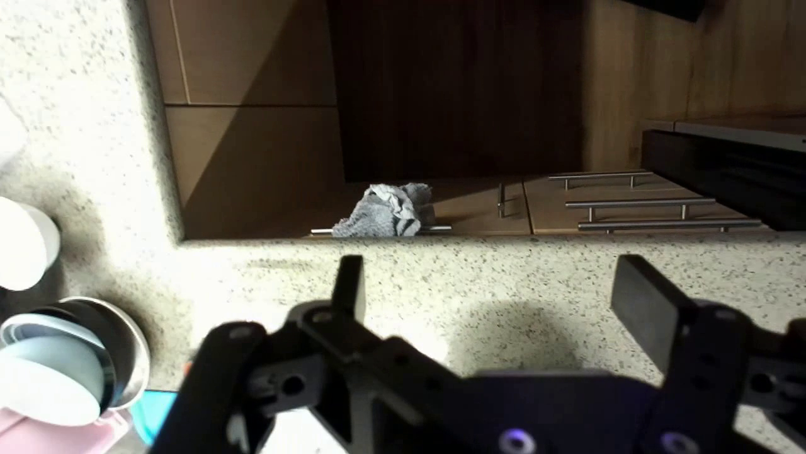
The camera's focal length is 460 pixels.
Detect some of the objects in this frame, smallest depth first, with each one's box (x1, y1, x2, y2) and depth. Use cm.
1. white bowl: [0, 313, 105, 350], 58.2 cm
2. white bowl: [0, 336, 105, 426], 58.2 cm
3. white cup: [0, 197, 60, 291], 59.4 cm
4. white cup: [0, 97, 27, 167], 62.9 cm
5. gray cloth: [332, 183, 434, 237], 63.6 cm
6. wooden drawer: [166, 107, 344, 239], 80.9 cm
7. wooden drawer: [173, 0, 336, 106], 86.5 cm
8. wooden drawer: [429, 180, 531, 235], 88.5 cm
9. wooden drawer: [524, 177, 745, 234], 91.2 cm

